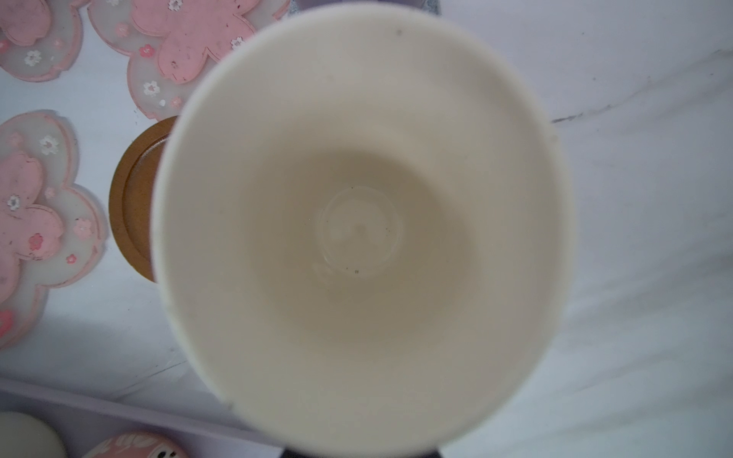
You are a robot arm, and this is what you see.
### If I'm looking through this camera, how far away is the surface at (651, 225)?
approximately 6.8 in

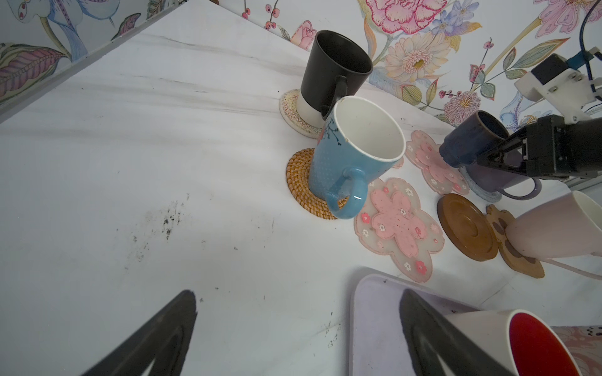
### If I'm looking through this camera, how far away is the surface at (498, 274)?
approximately 13.1 in

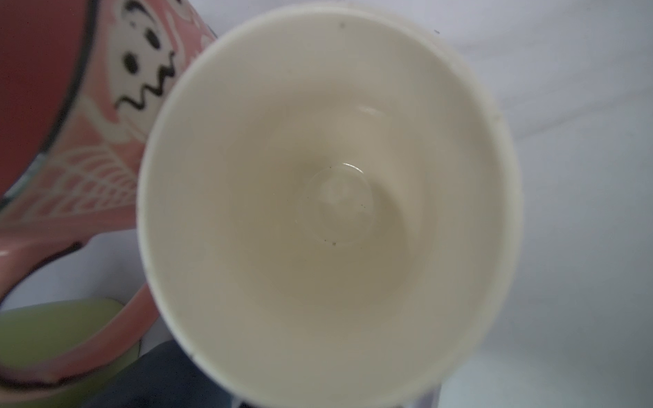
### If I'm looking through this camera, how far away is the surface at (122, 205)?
approximately 2.3 in

